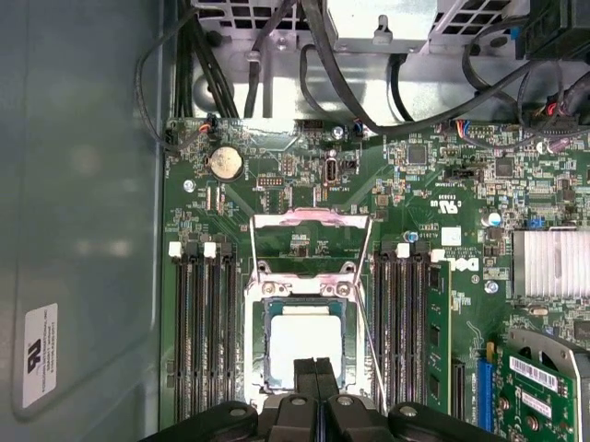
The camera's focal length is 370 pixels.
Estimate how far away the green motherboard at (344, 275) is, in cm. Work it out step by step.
Physical size ≈ 22.5 cm
Edge pixels: (163, 273), (513, 277)
Size in the image = √((513 - 163)² + (277 - 273)²) = 350 px
Distance = focal length × physical size / size in the image = 370 × 22.5 / 350 = 23.8 cm
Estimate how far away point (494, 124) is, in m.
0.239
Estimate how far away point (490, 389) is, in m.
0.221
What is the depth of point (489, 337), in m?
0.234
